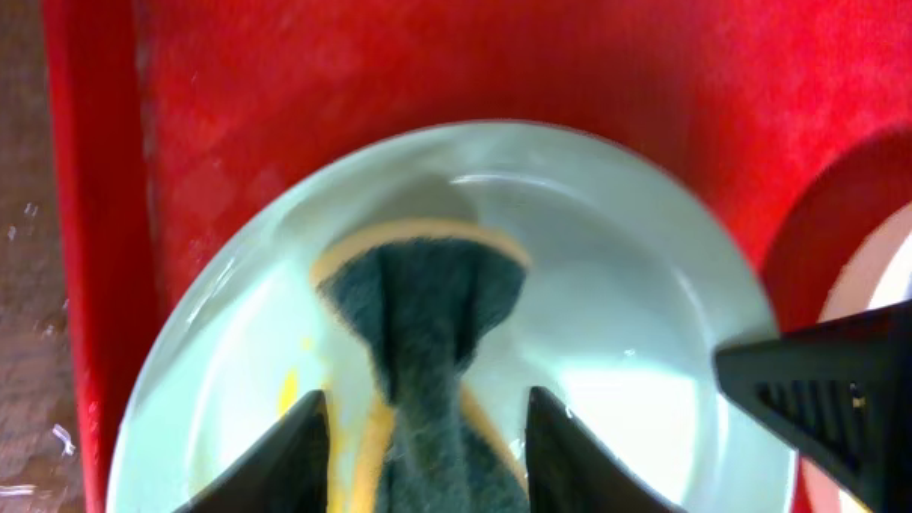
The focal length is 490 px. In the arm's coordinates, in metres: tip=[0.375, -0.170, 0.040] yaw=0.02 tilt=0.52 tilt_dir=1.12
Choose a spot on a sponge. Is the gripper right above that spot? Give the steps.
Sponge: pixel (422, 310)
Spot straight below the gripper: (402, 384)
Gap right in the image ≈ 0.005 m
Gap up in the image ≈ 0.017 m
Image right, in the arm's axes = (cos(yaw), sin(yaw)) = (cos(0.02), sin(0.02)) = (1.000, 0.020)
Image up, in the arm's axes = (-sin(yaw), cos(yaw)) = (-0.020, 1.000)
Move = gap right * image right + gap up * image up = 0.005 * (1.000, 0.020) + 0.017 * (-0.020, 1.000) = (0.005, 0.017) m
Goal = tip + move = (0.375, -0.170) + (0.005, 0.017) = (0.380, -0.153) m
Distance to move = sqrt(0.005^2 + 0.017^2) = 0.018 m
Lined up (within 0.02 m)? 0.018 < 0.02, so yes
